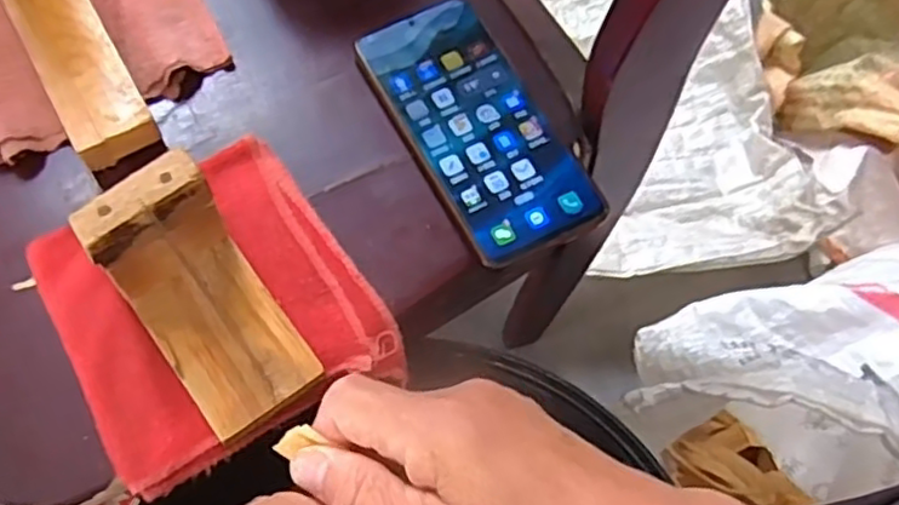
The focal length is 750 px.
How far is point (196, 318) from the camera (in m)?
0.312
